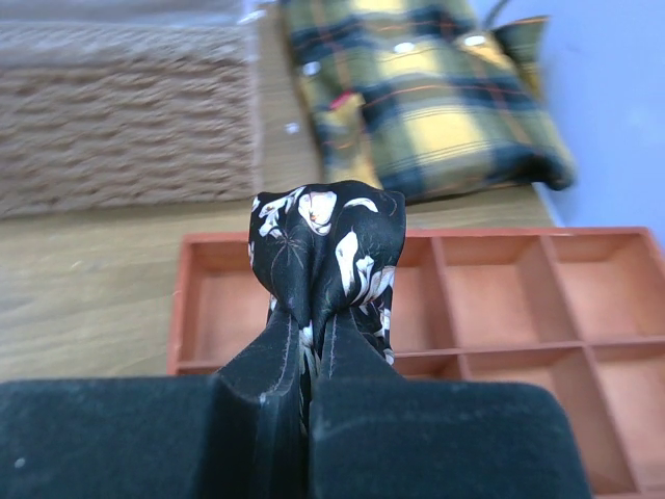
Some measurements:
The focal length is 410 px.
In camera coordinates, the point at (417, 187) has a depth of 33.3 cm.
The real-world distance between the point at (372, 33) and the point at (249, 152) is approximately 21.3 cm.
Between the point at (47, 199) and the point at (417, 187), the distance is 29.0 cm.
